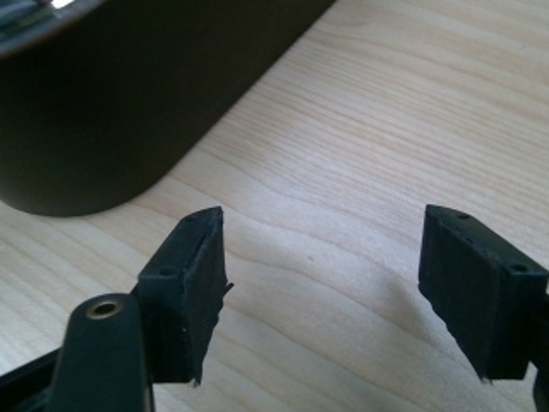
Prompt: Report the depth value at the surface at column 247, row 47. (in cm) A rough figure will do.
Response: It's about 14 centimetres away.

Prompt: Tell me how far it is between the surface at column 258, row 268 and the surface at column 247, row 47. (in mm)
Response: Just about 83 millimetres.

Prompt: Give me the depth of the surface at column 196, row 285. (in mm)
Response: Roughly 70 millimetres from the viewpoint.

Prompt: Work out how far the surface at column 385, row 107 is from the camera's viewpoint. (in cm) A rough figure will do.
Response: Roughly 15 centimetres from the viewpoint.

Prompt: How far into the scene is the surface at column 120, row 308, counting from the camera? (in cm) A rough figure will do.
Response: 6 centimetres, roughly.

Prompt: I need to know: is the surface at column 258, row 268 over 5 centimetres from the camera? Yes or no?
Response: Yes

